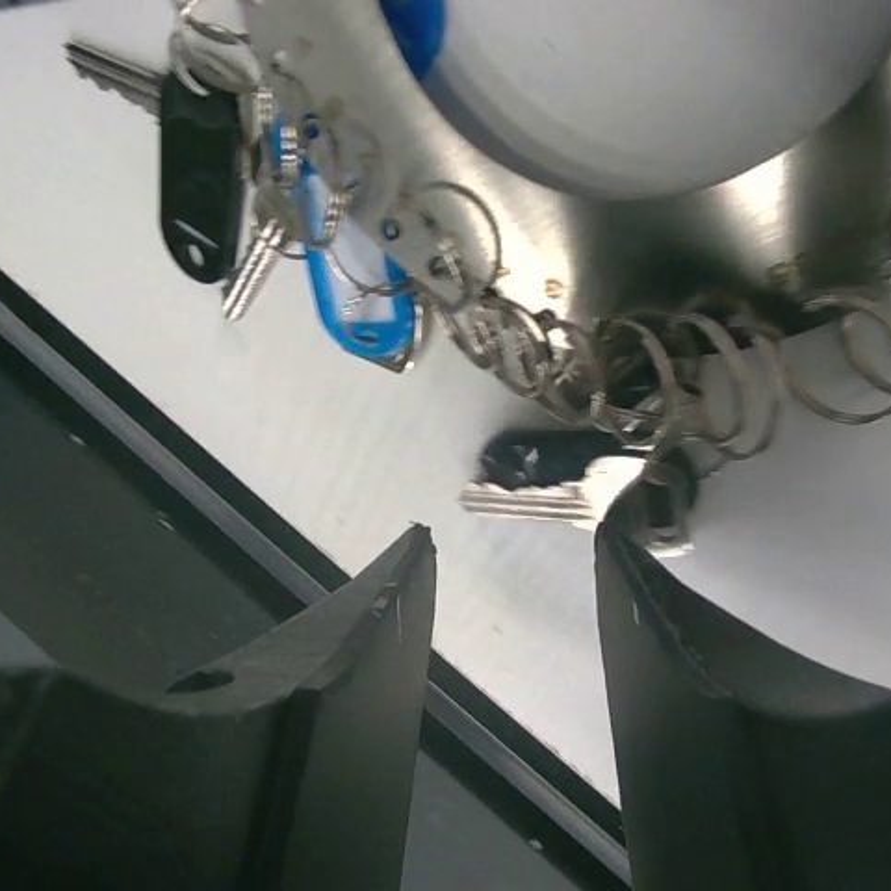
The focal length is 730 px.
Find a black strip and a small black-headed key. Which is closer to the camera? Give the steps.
Black strip: pixel (503, 732), depth ≈ 21.1 cm
Small black-headed key: pixel (203, 134), depth ≈ 15.5 cm
Compare the depths: 15.5 < 21.1
Closer to the camera: small black-headed key
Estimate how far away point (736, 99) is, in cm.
11.2
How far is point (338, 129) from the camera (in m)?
0.135
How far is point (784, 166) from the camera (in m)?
0.113
